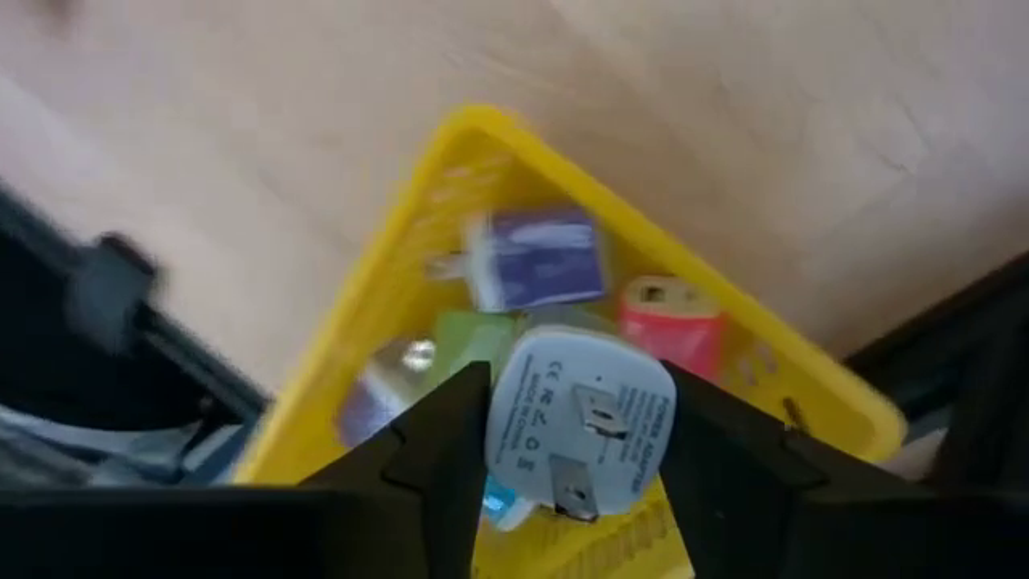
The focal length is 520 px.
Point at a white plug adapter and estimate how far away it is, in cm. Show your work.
Position in the image: (574, 422)
Endpoints: (493, 390), (665, 454)
Size in the image = √((665 − 493)² + (454 − 390)²) = 184 px
True size ≈ 3.1 cm
Distance = focal length × true size ÷ size in the image = 520 × 3.1 ÷ 184 = 8.8 cm
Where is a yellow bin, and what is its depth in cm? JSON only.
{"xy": [422, 209], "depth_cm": 11.0}
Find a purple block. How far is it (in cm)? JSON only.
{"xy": [539, 256], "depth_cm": 11.2}
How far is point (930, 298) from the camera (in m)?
0.143
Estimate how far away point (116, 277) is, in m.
0.201
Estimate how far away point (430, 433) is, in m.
0.072
